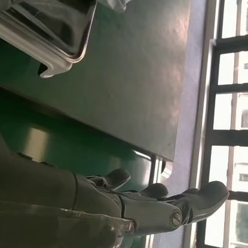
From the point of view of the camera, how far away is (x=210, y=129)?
6.948ft

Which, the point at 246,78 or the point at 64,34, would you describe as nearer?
the point at 64,34

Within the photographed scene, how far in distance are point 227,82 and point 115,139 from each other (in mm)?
1981

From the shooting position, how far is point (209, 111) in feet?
6.964

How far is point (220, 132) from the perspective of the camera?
6.803 feet

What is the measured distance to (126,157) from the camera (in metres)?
0.500

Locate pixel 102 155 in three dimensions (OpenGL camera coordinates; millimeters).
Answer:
(-35, -54, -445)

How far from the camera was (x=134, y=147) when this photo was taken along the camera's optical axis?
0.476 m

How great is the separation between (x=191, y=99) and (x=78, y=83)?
1.677 m

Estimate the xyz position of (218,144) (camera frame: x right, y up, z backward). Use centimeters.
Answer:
(79.0, -17.5, -207.0)

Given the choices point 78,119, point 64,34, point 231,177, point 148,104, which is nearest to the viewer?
point 64,34

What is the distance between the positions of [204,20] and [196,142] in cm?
109.2

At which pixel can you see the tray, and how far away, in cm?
(55, 43), 23.5 cm

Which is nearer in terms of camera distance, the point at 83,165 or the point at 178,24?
the point at 83,165

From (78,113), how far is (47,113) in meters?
0.039

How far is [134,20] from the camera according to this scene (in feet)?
1.525

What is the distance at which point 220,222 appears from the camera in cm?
198.8

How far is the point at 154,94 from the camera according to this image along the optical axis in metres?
0.516
